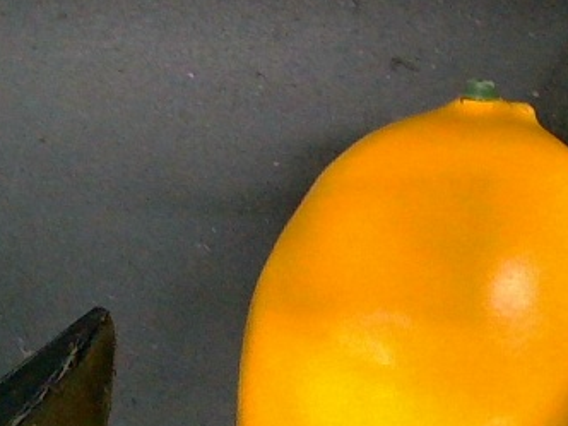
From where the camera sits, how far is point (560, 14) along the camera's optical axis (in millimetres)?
129

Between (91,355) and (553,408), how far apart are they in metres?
0.062

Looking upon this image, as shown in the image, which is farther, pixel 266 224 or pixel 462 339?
pixel 266 224

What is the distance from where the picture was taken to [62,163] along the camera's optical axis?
0.139 meters

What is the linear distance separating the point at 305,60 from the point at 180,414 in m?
0.078

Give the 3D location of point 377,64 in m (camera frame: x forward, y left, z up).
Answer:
(0.132, -0.018, 0.029)

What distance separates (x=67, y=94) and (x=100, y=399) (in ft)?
0.218

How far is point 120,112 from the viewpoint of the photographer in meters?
0.137

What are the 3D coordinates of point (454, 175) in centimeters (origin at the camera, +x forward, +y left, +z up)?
(9.5, -2.4, 0.5)

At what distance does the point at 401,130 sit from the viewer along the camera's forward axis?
11.0cm

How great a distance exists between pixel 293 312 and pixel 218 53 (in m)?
0.060

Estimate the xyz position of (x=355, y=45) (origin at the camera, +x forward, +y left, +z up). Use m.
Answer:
(0.132, -0.014, 0.033)

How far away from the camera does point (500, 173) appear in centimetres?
9.4

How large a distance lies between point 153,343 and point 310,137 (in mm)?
54

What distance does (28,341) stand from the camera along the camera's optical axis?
14.7 centimetres

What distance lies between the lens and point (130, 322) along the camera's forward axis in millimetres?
144

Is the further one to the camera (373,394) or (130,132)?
(130,132)

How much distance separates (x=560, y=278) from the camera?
0.295 ft

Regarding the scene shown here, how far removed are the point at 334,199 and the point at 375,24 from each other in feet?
0.144

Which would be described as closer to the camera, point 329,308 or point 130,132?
point 329,308

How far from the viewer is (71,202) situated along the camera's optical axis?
14.1cm
